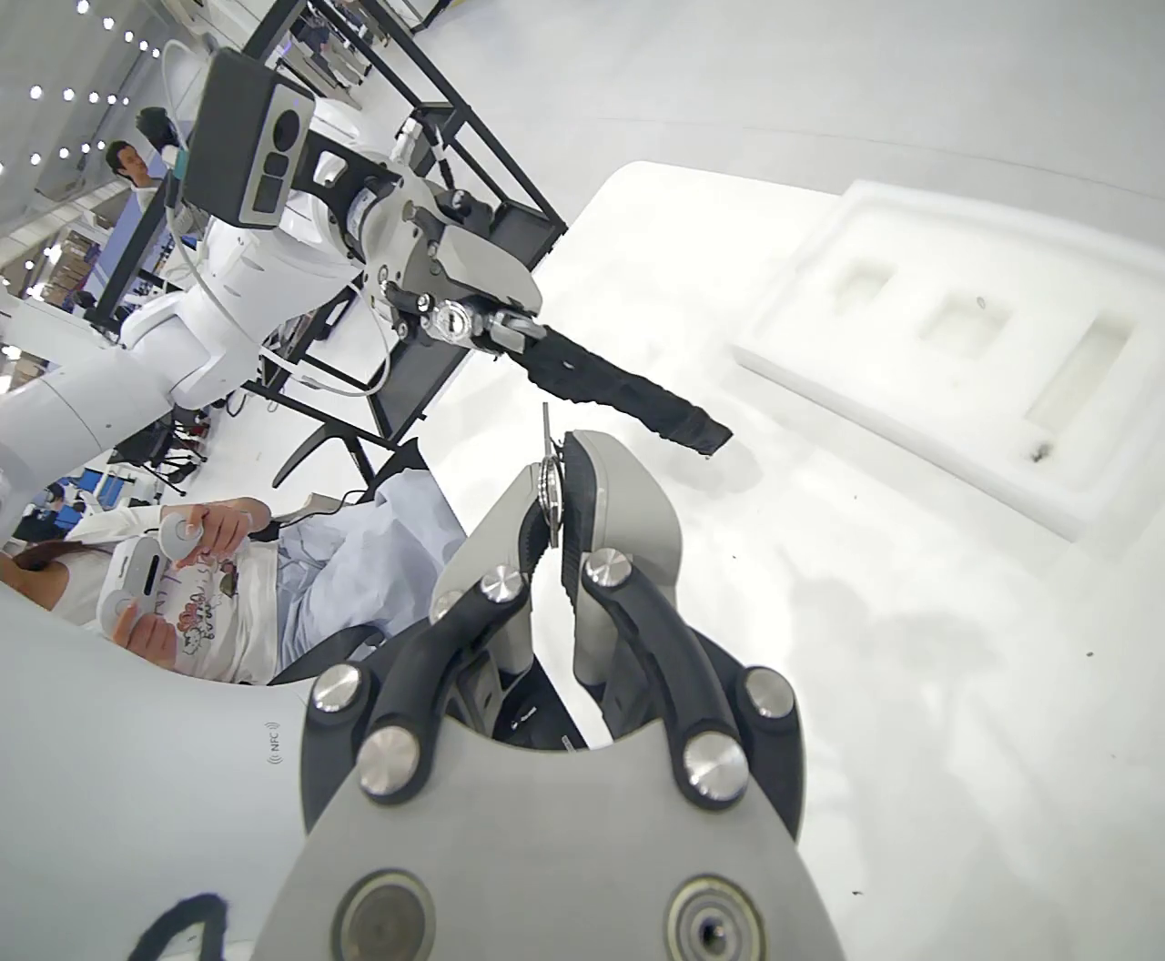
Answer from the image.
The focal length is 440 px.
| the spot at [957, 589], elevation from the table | 0 mm |
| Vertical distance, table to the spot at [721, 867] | 357 mm |
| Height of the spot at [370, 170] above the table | 348 mm |
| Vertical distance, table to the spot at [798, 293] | 32 mm |
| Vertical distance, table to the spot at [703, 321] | 0 mm |
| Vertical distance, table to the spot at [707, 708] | 350 mm |
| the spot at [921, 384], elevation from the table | 31 mm |
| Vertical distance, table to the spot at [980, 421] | 31 mm |
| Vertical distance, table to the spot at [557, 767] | 364 mm |
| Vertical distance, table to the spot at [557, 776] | 364 mm |
